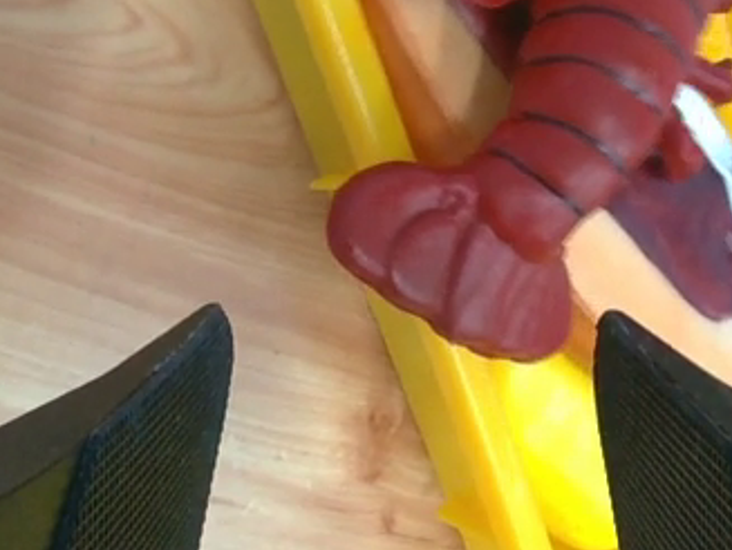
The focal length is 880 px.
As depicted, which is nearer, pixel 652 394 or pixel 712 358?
pixel 652 394

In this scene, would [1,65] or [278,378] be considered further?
[278,378]

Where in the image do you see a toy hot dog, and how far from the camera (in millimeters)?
(672, 267), 256 millimeters

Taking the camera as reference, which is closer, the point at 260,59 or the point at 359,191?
the point at 359,191

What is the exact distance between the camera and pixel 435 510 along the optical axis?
0.320m

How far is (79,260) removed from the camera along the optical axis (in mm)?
248

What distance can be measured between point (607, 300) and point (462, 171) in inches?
2.68

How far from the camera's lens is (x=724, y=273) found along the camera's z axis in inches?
10.64

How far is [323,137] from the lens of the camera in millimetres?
267

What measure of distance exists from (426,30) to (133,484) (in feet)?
0.503

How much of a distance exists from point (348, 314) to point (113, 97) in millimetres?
102

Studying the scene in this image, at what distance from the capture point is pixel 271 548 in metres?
0.287

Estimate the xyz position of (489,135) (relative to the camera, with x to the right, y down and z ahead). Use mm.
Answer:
(30, -34, 207)

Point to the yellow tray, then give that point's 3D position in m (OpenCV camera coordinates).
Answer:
(327,54), at (-0.009, -0.055, 0.217)

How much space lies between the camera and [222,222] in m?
0.269

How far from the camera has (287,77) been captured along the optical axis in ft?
0.880

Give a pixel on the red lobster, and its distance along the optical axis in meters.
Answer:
(594, 34), 0.196 meters

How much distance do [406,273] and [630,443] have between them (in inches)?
3.21

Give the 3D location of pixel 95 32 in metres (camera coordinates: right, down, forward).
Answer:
(-0.076, -0.068, 0.245)

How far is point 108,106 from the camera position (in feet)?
0.815
